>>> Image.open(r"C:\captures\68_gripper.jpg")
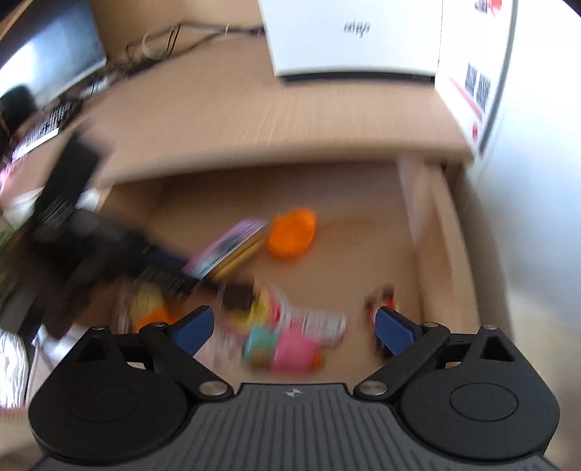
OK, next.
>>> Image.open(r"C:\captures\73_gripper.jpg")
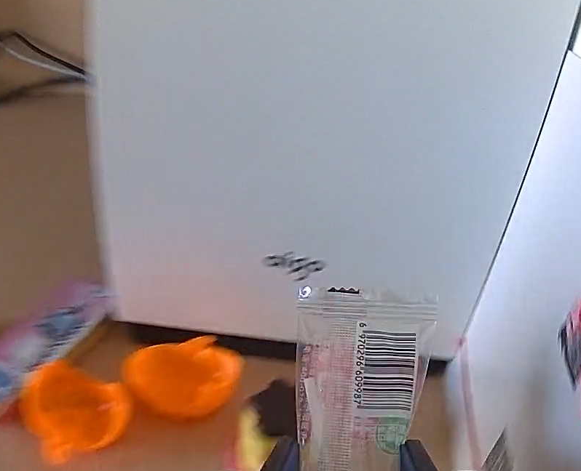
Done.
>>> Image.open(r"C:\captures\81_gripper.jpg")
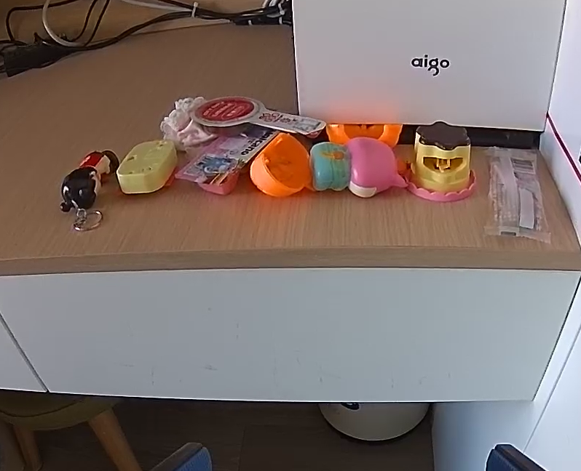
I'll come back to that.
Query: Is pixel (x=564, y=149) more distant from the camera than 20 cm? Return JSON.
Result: {"value": true}
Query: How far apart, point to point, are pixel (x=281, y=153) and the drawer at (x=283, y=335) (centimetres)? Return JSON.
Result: {"value_cm": 14.6}
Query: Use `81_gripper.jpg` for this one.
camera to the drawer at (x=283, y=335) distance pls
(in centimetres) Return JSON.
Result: {"value_cm": 43.6}
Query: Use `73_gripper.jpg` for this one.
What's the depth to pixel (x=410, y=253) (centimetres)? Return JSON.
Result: {"value_cm": 29.1}
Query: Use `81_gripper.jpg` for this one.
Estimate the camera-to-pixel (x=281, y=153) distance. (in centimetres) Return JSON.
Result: {"value_cm": 41.8}
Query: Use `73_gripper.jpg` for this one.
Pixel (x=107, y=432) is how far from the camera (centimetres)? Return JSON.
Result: {"value_cm": 28.5}
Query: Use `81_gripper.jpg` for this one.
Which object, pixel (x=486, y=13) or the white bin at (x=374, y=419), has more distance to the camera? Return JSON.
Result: {"value": "white bin at (x=374, y=419)"}
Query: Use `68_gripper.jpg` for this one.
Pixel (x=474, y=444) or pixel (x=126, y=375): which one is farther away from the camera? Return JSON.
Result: {"value": "pixel (x=126, y=375)"}
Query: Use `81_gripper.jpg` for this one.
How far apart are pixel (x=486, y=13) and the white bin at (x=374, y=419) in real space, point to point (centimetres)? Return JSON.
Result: {"value_cm": 90.9}
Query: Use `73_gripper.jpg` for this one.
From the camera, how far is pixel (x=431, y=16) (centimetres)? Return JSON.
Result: {"value_cm": 22.5}
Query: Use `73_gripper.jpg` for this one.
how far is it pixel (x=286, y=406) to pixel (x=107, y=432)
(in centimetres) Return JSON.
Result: {"value_cm": 10.7}
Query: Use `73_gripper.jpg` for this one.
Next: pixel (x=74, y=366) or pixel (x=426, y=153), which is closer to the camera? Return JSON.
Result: {"value": "pixel (x=426, y=153)"}
